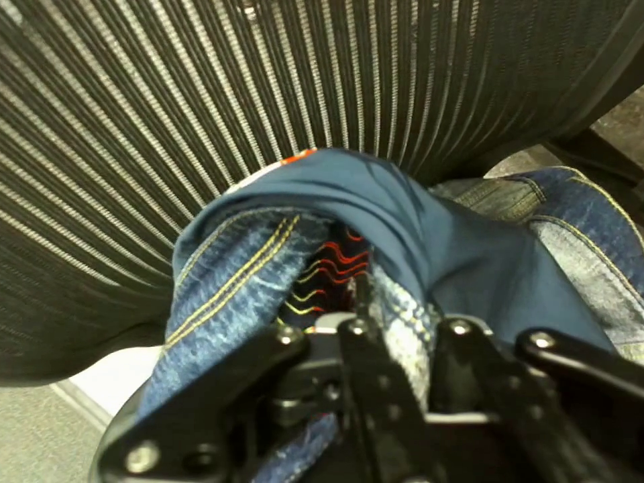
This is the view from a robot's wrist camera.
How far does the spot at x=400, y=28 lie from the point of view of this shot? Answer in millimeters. 217 millimeters
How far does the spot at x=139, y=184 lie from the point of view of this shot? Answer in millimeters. 219 millimeters
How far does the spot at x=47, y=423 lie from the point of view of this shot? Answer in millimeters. 888 millimeters
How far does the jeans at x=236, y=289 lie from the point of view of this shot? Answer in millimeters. 175 millimeters
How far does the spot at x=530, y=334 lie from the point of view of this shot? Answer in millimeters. 124 millimeters
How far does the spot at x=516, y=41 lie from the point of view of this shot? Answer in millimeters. 247 millimeters
